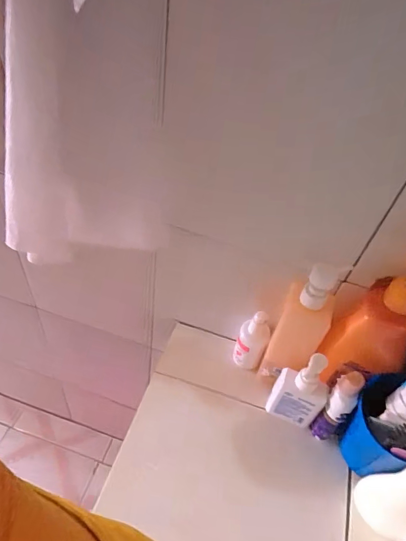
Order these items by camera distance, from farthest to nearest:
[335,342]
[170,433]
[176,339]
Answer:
[176,339] > [170,433] > [335,342]

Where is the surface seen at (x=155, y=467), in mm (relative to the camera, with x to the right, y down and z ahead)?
(-63, 260, 514)

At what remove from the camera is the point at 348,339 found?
0.467 m

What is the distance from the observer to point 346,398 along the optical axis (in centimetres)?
47.2

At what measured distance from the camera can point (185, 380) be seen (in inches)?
23.36

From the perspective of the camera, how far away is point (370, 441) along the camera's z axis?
0.505 meters

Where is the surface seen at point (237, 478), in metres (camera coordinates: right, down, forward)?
(0.046, 0.272, 0.509)

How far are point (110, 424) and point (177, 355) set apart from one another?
0.503m

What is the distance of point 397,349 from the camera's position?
0.451m

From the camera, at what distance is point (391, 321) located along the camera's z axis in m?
0.425

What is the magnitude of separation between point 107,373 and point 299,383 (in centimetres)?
54.1

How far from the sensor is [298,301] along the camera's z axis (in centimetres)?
47.4

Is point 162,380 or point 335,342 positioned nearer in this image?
point 335,342

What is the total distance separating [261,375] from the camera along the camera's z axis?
592mm

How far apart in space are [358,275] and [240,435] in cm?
27.1

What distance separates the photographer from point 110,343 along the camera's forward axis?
0.803m

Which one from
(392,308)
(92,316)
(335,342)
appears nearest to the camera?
(392,308)

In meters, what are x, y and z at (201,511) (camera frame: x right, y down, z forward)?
(-0.002, 0.305, 0.492)

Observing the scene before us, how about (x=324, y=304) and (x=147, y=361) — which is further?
(x=147, y=361)

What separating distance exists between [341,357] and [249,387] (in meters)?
0.161

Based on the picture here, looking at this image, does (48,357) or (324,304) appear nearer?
(324,304)

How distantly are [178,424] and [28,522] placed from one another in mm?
388

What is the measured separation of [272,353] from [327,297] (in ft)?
0.424
